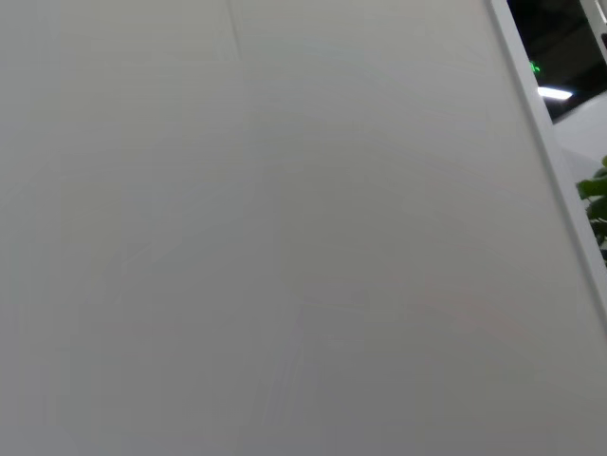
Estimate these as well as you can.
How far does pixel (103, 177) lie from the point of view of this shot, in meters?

0.502 meters.

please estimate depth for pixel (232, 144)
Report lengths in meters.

0.564 meters.

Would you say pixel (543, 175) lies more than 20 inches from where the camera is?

Yes.

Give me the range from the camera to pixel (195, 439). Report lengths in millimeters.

480 millimeters.

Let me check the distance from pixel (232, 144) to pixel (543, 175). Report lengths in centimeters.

36.0 centimeters.

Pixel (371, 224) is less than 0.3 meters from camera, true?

No.

